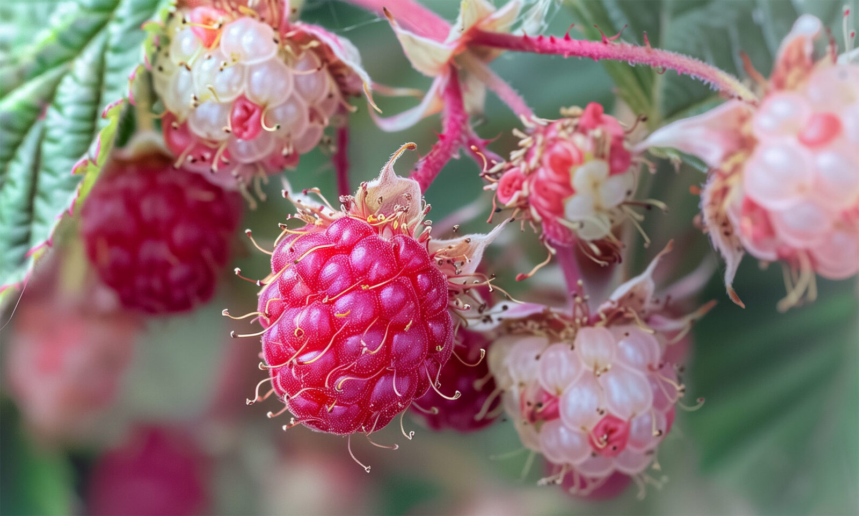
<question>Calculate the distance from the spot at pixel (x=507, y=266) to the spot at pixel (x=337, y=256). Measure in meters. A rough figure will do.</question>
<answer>0.02 m</answer>
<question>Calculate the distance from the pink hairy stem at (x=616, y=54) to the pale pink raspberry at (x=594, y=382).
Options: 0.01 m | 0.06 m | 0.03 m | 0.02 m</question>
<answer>0.03 m</answer>
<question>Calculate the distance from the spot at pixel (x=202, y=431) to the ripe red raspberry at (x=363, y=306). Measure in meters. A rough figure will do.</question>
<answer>0.04 m</answer>
